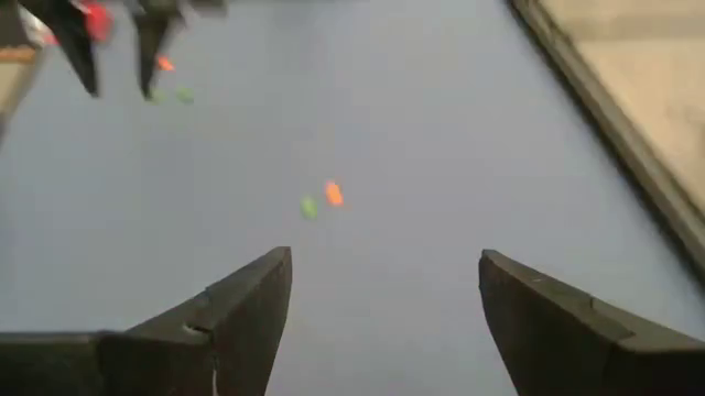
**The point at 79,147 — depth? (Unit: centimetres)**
40.5 cm

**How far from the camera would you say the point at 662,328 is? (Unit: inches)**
2.5 in

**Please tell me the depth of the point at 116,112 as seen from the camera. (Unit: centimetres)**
43.5 cm

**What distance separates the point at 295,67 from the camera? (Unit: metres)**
0.490 m

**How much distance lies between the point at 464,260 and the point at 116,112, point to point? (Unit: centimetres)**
44.3 cm

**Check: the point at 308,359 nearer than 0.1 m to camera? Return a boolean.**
false

